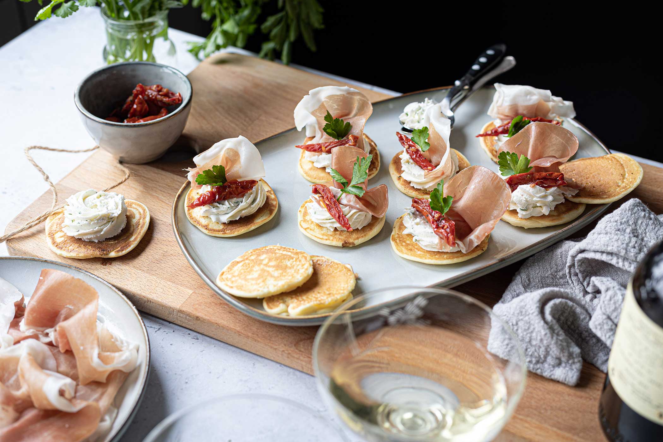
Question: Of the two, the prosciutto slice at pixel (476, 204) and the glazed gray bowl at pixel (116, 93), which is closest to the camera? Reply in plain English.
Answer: I'd say the prosciutto slice.

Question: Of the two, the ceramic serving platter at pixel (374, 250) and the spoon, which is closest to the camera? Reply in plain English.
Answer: I'd say the ceramic serving platter.

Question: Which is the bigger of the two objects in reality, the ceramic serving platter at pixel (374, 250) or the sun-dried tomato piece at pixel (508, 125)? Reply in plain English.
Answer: The ceramic serving platter is physically larger.

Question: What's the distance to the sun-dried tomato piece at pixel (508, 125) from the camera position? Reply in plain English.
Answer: Roughly 75.1 cm.

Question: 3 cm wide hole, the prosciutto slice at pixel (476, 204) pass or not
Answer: No

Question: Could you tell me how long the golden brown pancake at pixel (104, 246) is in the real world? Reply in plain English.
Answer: Approximately 7.8 cm.

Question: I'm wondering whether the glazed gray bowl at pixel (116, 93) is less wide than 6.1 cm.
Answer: No

